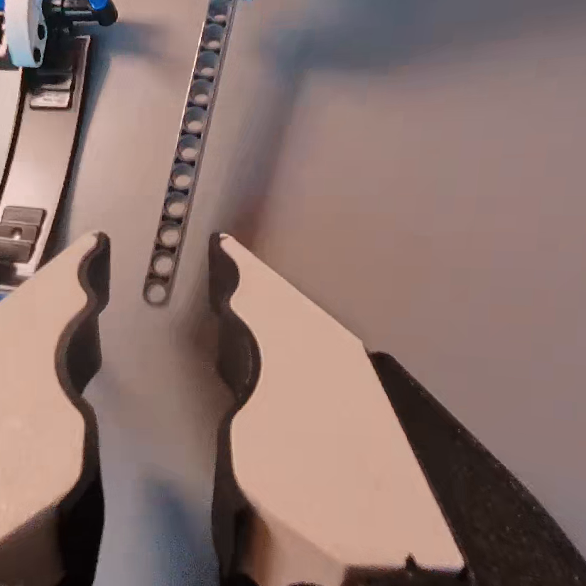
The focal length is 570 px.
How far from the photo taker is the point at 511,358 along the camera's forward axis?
15.8 centimetres

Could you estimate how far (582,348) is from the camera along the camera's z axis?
15.8 centimetres

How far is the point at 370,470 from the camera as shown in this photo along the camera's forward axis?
0.259ft

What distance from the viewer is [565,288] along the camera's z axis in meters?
0.16
